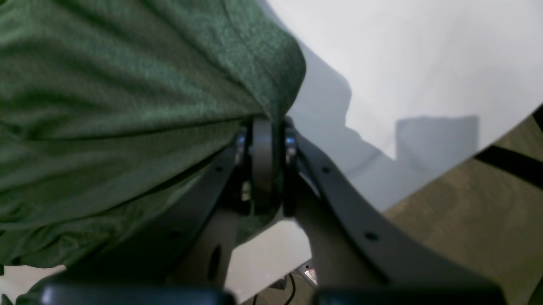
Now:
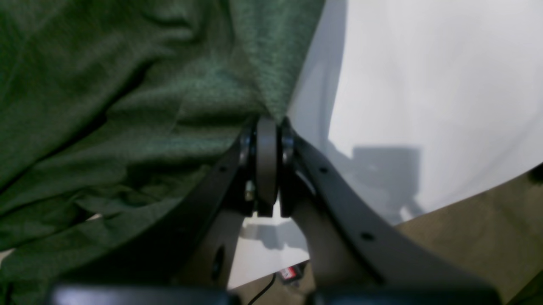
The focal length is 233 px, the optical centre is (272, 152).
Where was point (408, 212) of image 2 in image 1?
hidden
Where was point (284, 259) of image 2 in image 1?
[249, 287]
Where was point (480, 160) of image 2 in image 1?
[389, 174]
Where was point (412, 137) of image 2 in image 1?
hidden
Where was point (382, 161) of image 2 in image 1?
hidden
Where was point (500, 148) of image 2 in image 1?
[403, 160]
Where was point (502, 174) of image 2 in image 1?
[412, 183]
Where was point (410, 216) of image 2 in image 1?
hidden
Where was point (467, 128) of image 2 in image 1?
[367, 148]
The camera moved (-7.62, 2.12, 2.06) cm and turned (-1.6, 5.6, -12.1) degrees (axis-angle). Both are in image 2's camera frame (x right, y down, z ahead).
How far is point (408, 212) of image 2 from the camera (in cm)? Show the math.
In image 1: hidden, so can't triangulate
Estimated depth ≈ 16.7 cm
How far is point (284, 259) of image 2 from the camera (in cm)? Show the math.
In image 1: (249, 287)
Lens distortion: small
With the camera's turn undone = (249, 287) rotated by (1.6, -5.6, 12.1) degrees = (199, 271)
Shift in x = 199 - 284 = -85 px
Pixels from centre = 199 - 272 = -73 px
Depth = (focal length * move right - pixels from centre * move ahead) / shift = (233 * (-7.62) - (-73) * 2.06) / (-85) = (-1775.46 - (-150.38)) / (-85) = -1625.08 / (-85) = 19.1 cm
